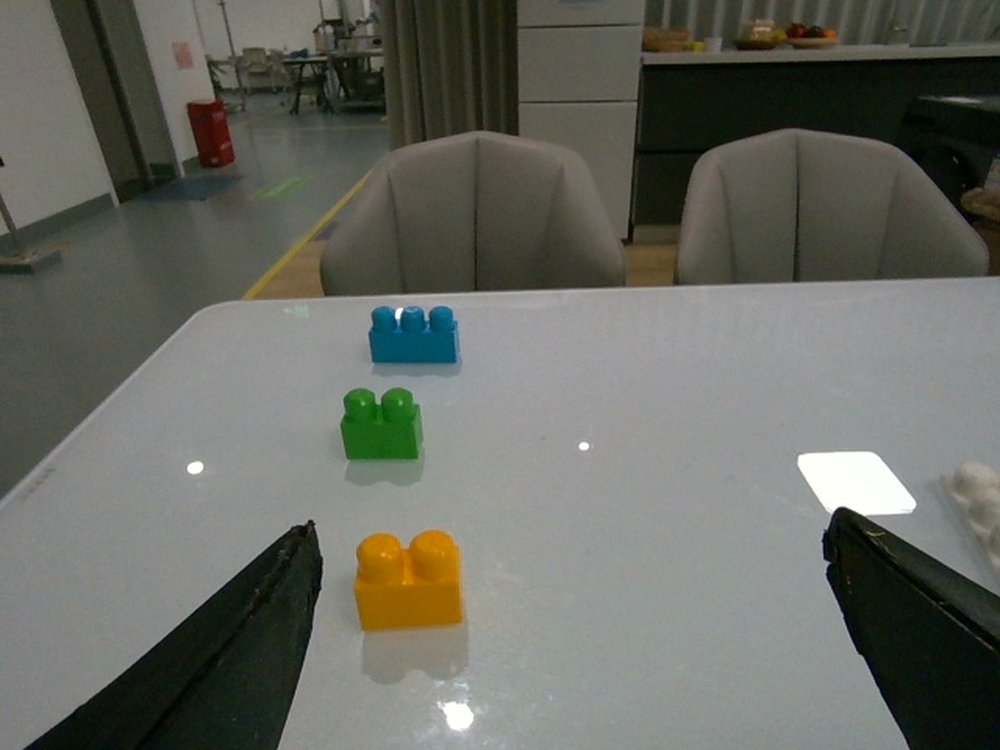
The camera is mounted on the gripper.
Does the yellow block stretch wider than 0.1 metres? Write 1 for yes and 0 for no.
0
